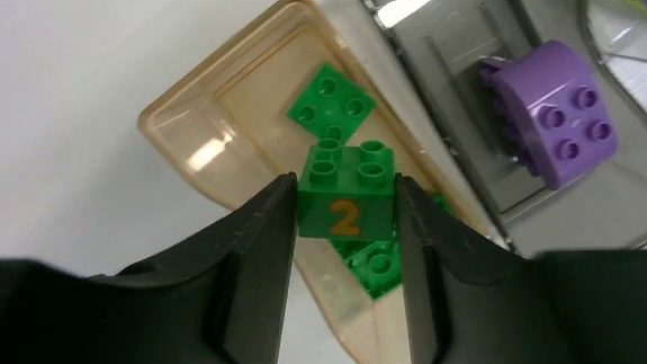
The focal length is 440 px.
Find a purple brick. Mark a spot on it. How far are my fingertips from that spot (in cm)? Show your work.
Where the fingertips would meet: at (344, 182), depth ≈ 14.9 cm
Purple brick: at (554, 107), depth ≈ 18.0 cm
Forward = object depth - fingertip depth = 18.0 - 14.9 = 3.1 cm
Right of the fingertips ≈ 8.5 cm
Down from the fingertips ≈ -2.7 cm
Total distance = √(forward² + right² + down²) = √(3.1² + 8.5² + (-2.7)²) = 9.4 cm
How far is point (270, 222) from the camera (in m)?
0.104
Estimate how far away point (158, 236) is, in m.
0.240
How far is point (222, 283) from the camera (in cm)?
7.0
